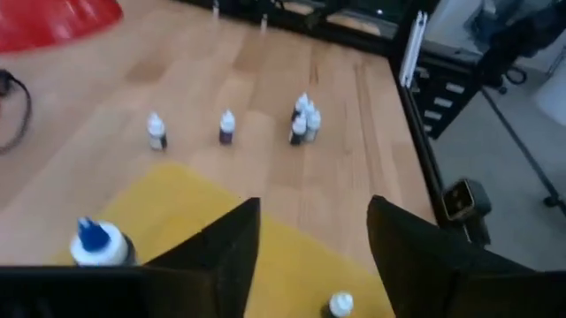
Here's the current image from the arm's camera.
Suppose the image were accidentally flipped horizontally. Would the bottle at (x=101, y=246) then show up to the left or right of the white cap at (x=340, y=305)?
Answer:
right
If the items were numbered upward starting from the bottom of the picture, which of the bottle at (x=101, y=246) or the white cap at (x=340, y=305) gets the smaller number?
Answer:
the white cap
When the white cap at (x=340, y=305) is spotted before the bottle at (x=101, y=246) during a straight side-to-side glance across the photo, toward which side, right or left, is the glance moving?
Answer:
left
